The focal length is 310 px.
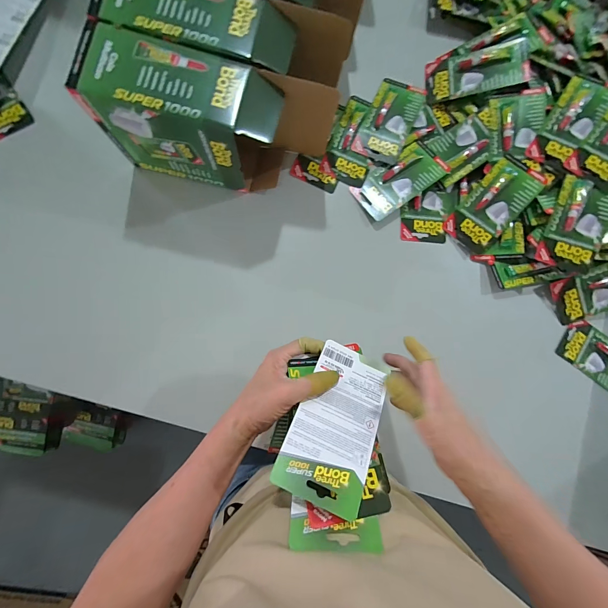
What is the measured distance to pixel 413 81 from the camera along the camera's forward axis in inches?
22.77

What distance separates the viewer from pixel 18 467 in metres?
1.10

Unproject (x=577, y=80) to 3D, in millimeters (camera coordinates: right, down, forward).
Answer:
(455, -372, 511)

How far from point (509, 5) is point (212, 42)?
607 mm

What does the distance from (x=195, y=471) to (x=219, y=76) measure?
0.45m

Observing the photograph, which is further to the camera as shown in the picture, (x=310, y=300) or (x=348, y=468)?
(x=310, y=300)

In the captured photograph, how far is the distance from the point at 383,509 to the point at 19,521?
147.4 cm

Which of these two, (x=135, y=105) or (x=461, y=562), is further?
(x=135, y=105)

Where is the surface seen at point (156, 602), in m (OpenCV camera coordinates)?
(-0.136, 0.274, 0.282)

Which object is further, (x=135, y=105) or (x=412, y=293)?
(x=412, y=293)

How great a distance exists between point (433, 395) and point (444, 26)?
697 millimetres

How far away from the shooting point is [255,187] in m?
0.53

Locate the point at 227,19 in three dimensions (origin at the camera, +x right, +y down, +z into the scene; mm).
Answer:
(-93, -347, 375)

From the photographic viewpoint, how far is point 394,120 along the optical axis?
557mm

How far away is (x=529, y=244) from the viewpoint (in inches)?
21.23

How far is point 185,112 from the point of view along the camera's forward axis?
1.176 feet

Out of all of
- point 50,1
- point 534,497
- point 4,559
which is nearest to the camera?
point 534,497

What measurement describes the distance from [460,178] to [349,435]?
19.33 inches

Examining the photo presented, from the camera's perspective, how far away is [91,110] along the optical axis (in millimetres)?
382

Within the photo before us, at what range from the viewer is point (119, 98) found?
352 mm

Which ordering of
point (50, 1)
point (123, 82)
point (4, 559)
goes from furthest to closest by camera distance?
point (4, 559)
point (50, 1)
point (123, 82)

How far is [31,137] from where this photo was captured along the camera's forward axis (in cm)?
49.6

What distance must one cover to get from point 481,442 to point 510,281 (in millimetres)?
349
